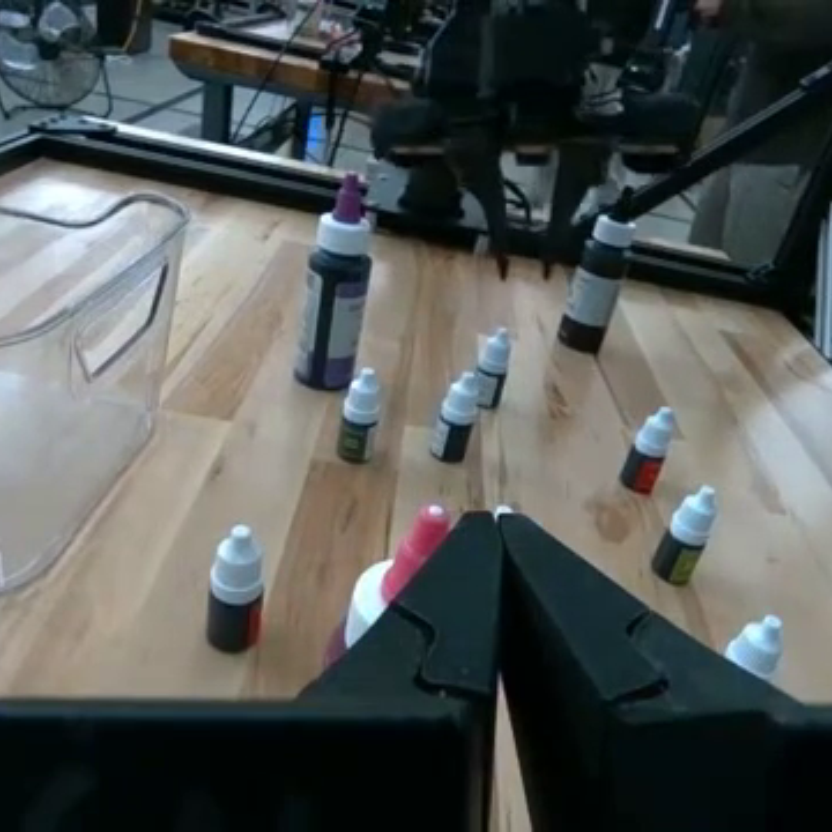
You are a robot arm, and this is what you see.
- the purple bottle at <336, 285> horizontal offset from tool tip: left 7 cm
- TCP correction for the white cap at <759, 643>: right 10 cm and down 11 cm
- L/R of the small bottle at <680, 546> w.r.t. gripper: right
